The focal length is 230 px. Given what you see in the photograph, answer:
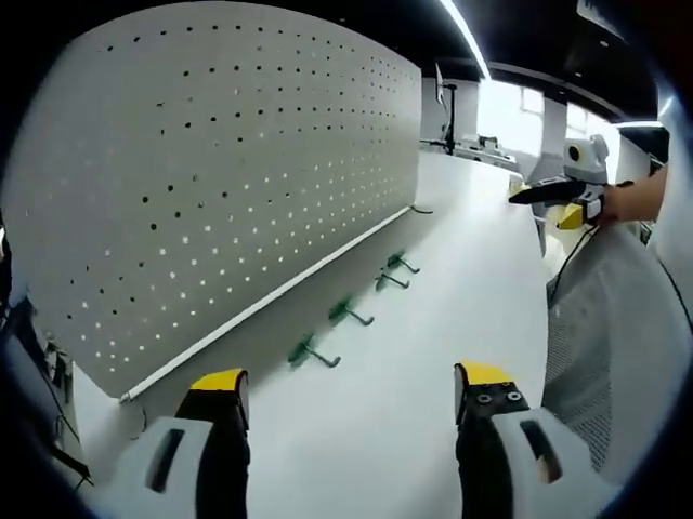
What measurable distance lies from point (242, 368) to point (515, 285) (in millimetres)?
409

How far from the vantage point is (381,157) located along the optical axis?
0.39 meters

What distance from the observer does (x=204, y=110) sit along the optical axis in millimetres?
138

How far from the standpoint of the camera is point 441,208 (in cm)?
57.8

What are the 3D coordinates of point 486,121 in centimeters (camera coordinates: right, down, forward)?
(310.5, -322.5, 373.1)

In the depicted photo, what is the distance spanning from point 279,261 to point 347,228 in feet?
0.45

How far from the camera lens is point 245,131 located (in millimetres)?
182

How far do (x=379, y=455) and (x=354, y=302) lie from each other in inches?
7.48

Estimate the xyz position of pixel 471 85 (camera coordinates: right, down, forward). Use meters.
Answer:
(2.810, -4.101, 3.480)

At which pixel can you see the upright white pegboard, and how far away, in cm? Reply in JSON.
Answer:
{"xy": [217, 162], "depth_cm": 17.4}

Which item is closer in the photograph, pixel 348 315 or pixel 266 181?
pixel 266 181

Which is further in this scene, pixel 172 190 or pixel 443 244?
pixel 443 244

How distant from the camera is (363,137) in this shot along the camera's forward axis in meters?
0.33

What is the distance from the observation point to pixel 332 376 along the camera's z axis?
20.5 cm

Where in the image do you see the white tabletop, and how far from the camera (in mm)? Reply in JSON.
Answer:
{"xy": [466, 270], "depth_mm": 343}

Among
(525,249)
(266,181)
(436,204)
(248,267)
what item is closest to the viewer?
(266,181)

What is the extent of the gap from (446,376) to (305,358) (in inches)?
5.78

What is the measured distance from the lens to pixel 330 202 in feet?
1.06

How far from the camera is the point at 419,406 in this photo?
0.17 metres
